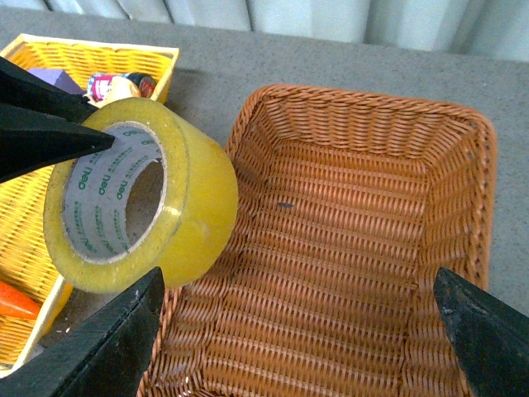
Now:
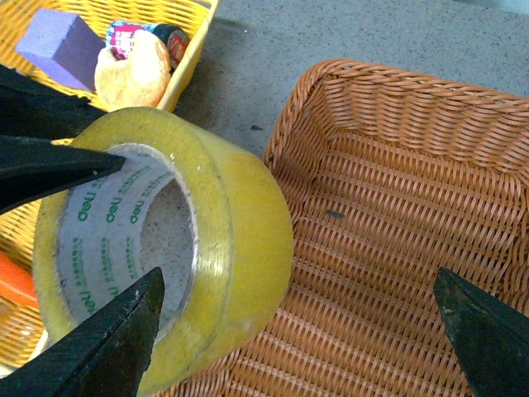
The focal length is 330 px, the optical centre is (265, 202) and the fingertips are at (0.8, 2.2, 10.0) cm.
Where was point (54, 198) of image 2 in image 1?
[60, 171]
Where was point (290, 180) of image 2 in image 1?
[245, 179]
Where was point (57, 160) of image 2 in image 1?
[70, 129]
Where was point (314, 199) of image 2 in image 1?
[267, 196]
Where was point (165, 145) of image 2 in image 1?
[143, 117]
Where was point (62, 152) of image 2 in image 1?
[73, 126]
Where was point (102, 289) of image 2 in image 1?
[96, 240]
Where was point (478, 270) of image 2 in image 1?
[402, 234]
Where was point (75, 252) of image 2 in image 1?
[76, 212]
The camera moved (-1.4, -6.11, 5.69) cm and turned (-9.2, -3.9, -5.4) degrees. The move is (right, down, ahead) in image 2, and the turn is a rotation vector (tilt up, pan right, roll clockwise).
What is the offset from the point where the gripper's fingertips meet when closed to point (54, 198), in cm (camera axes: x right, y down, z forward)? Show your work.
Match in image 1: (60, 171)
Lens distortion: small
With the camera's turn undone = (60, 171) rotated by (9.2, 3.9, 5.4) degrees = (90, 100)
Disparity in y = 100 - 198 = -98 px
Pixels from centre = 100 - 202 = -102 px
Depth = (focal length × move down - pixels from centre × move ahead) / disparity = (330 × (-6.11) - (-102) × 5.69) / (-98) = (-2016.3 - (-580.38)) / (-98) = -1435.92 / (-98) = 14.7 cm
Right of the camera = (x - centre x) × depth / focal length = (54 - 265) × 14.7 / 330 = -9.4 cm
Down from the camera = (y - centre y) × depth / focal length = (198 - 202) × 14.7 / 330 = -0.2 cm
From the fingertips = (right, down, depth) - fingertips = (-9.4, -0.2, 14.7) - (0.8, 2.2, 10.0) = (-10.2, -2.4, 4.7) cm
Would closing now pinch that exact spot? no
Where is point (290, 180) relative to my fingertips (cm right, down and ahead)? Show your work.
Match in image 1: (245, 179)
Lens distortion: small
With the camera's turn undone = (245, 179) rotated by (9.2, 3.9, 5.4) degrees = (272, 124)
Disparity in y = 124 - 180 = -56 px
Pixels from centre = 124 - 202 = -78 px
Depth = (focal length × move down - pixels from centre × move ahead) / disparity = (330 × (-6.11) - (-78) × 5.69) / (-56) = (-2016.3 - (-443.82)) / (-56) = -1572.48 / (-56) = 28.1 cm
Right of the camera = (x - centre x) × depth / focal length = (290 - 265) × 28.1 / 330 = 2.1 cm
Down from the camera = (y - centre y) × depth / focal length = (180 - 202) × 28.1 / 330 = -1.9 cm
From the fingertips = (right, down, depth) - fingertips = (2.1, -1.9, 28.1) - (0.8, 2.2, 10.0) = (1.3, -4.1, 18.1) cm
Would closing now pinch that exact spot? no
